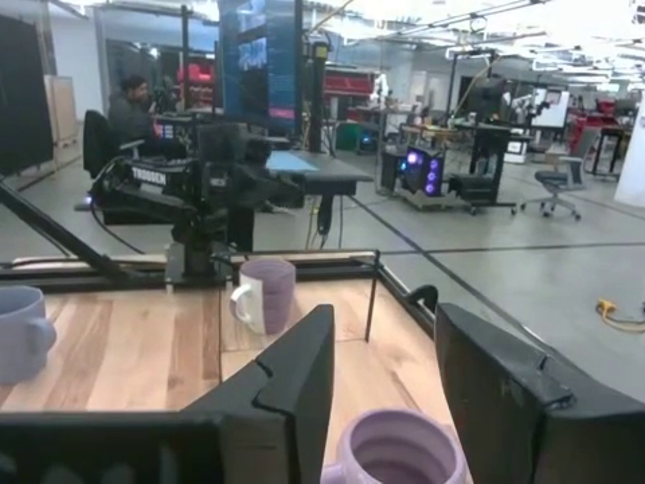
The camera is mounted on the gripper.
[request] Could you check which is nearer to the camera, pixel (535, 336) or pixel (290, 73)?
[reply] The nearer one is pixel (290, 73).
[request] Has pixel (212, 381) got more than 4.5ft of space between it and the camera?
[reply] no
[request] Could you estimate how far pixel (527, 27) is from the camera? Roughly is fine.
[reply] Approximately 16ft.
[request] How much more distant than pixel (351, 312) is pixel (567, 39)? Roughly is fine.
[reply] That's about 14ft.
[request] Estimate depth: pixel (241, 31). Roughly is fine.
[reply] Looks like 4ft.
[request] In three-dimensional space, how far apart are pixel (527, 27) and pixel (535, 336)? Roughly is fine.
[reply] I get 14ft.
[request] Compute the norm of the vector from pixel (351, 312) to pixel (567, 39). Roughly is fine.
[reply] That's roughly 19ft.
